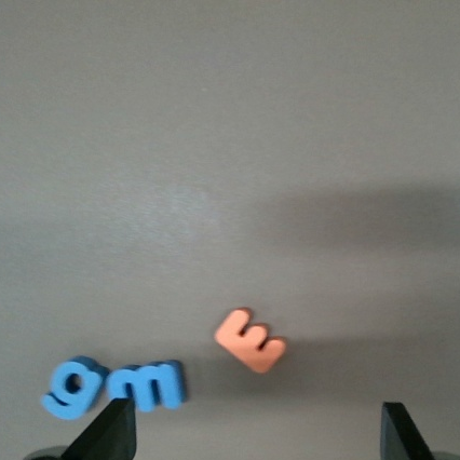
- fingertips → the blue letter at (x=79, y=377): 11.5 cm
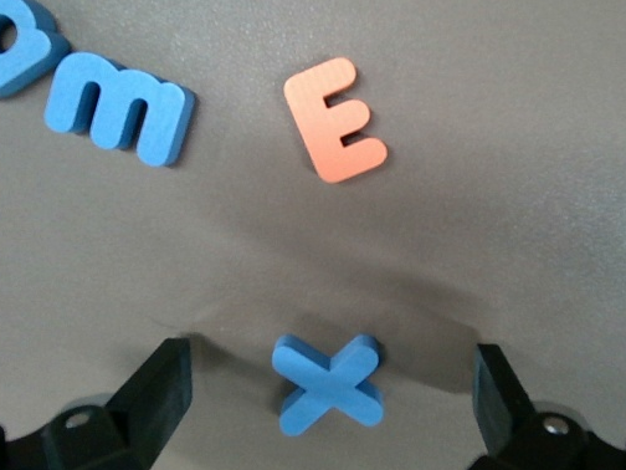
- fingertips → the blue plus at (x=332, y=382): 2.2 cm
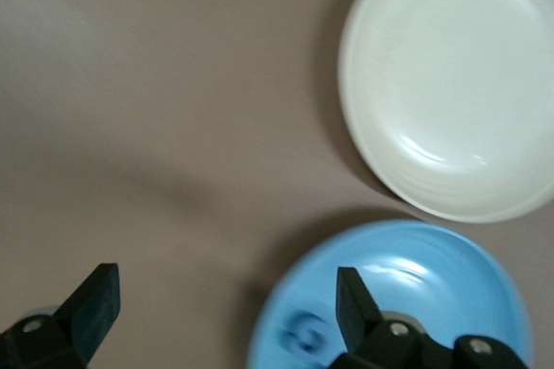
- fingertips → the blue plate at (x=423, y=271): 18.1 cm
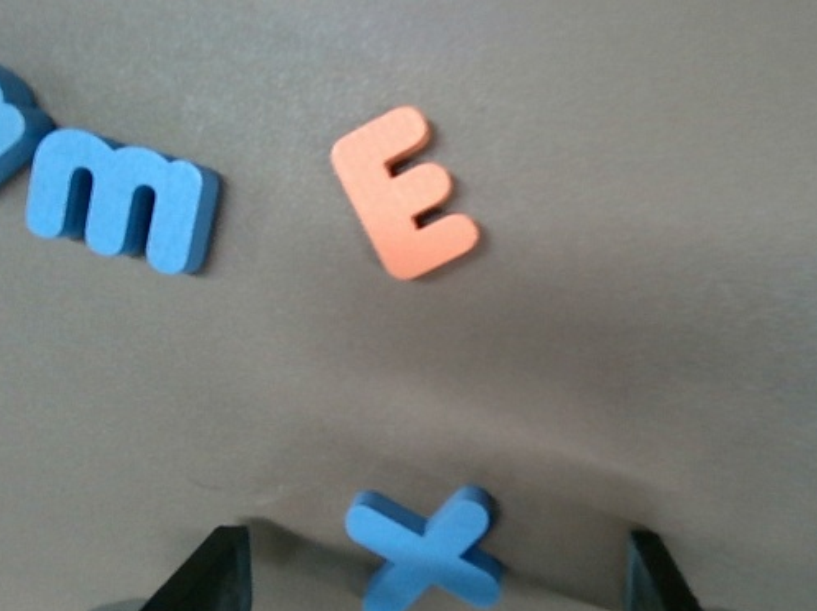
- fingertips → the blue letter at (x=132, y=199): 11.2 cm
